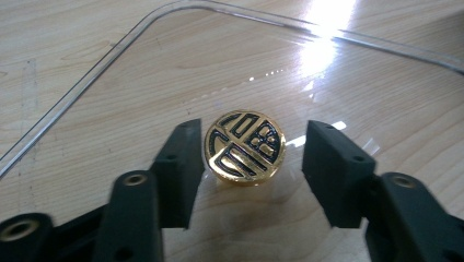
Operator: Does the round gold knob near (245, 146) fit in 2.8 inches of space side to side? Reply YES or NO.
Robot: YES
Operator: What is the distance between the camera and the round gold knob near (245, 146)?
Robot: That's 9.6 centimetres.
